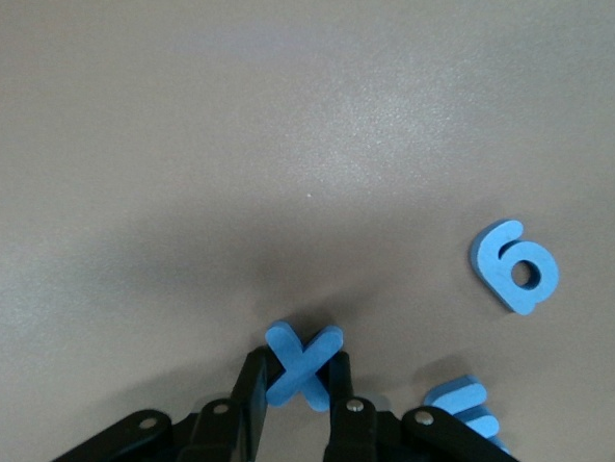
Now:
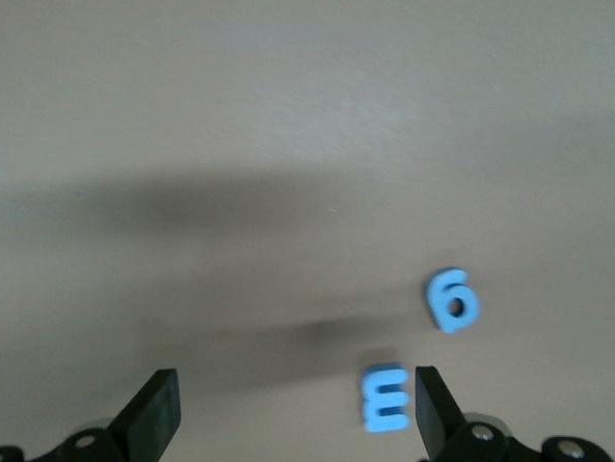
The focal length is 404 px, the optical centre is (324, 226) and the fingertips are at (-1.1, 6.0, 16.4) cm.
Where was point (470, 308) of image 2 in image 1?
[545, 271]
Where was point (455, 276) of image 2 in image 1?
[509, 231]
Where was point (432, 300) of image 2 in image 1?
[489, 273]
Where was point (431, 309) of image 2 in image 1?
[492, 287]
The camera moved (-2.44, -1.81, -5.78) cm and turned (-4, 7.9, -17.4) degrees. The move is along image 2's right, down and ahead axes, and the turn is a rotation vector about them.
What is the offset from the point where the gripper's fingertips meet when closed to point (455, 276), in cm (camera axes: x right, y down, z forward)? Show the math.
Match in image 1: (509, 231)
Lens distortion: small
Without the rotation = (509, 231) rotated by (4, -7.9, 17.4) degrees = (440, 248)
Shift in y = 248 - 276 = -28 px
Pixels from centre = 248 - 226 = 22 px
Depth = (focal length · move down - pixels from centre · move ahead) / shift = (404 · (-1.81) - 22 · (-5.78)) / (-28) = (-731.24 - (-127.16)) / (-28) = -604.08 / (-28) = 21.6 cm
Right of the camera = (x - centre x) · depth / focal length = (455 - 324) · 21.6 / 404 = 7.0 cm
Down from the camera = (y - centre y) · depth / focal length = (276 - 226) · 21.6 / 404 = 2.7 cm
Offset = (right, down, depth) - fingertips = (7.0, 2.7, 21.6) - (-1.1, 6.0, 16.4) = (8.1, -3.3, 5.2) cm
Would the fingertips close on that exact spot? no
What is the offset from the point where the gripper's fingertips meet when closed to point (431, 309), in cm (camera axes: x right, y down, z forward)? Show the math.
Match in image 1: (492, 287)
Lens distortion: small
Without the rotation = (492, 287) rotated by (4, -7.9, 17.4) degrees = (409, 293)
Shift in x = 409 - 431 = -22 px
Pixels from centre = 409 - 324 = 85 px
Depth = (focal length · move right - pixels from centre · move ahead) / shift = (404 · (-2.44) - 85 · (-5.78)) / (-22) = (-985.76 - (-491.3)) / (-22) = -494.46 / (-22) = 22.5 cm
Right of the camera = (x - centre x) · depth / focal length = (431 - 324) · 22.5 / 404 = 6.0 cm
Down from the camera = (y - centre y) · depth / focal length = (309 - 226) · 22.5 / 404 = 4.6 cm
Offset = (right, down, depth) - fingertips = (6.0, 4.6, 22.5) - (-1.1, 6.0, 16.4) = (7.1, -1.4, 6.1) cm
Would the fingertips close on that exact spot? no
